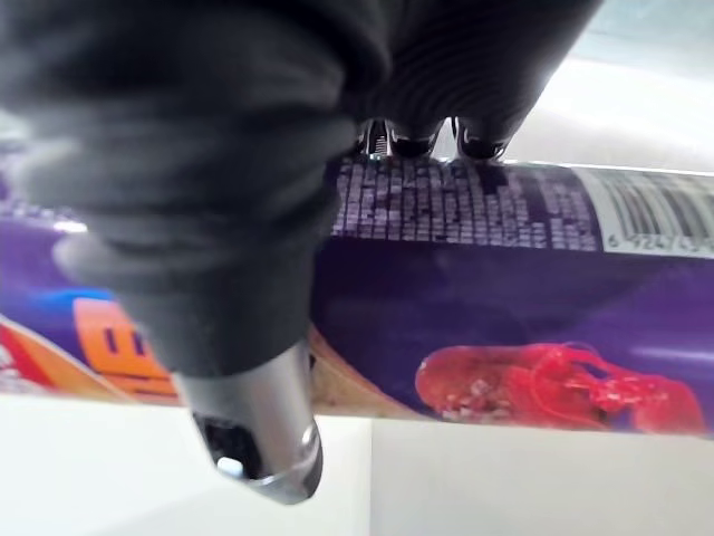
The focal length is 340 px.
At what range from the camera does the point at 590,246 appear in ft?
0.263

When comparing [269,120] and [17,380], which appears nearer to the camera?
[269,120]

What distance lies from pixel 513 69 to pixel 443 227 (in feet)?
0.110

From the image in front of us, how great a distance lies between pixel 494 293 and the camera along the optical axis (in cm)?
7.9

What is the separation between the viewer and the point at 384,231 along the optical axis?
82mm

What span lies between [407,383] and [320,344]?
0.024m

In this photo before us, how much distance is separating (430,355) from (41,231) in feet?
0.313

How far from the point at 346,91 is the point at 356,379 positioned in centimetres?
6.4

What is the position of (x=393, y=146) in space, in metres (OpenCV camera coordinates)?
(0.014, -0.040, 0.101)

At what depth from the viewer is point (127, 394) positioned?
3.59 inches

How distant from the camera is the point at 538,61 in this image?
2.41 inches

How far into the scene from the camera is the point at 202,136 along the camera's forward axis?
4.1 centimetres

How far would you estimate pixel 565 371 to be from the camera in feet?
0.267

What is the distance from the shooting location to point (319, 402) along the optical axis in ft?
0.295

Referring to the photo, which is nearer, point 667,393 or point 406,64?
point 406,64

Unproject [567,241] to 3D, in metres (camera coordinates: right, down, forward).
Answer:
(0.052, -0.009, 0.080)

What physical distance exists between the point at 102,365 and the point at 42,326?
0.054 ft

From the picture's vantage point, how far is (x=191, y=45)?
0.118 ft

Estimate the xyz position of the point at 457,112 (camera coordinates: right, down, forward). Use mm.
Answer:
(25, -38, 77)

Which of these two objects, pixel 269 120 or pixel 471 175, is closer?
pixel 269 120

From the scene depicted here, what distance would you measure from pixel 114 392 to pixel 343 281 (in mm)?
69
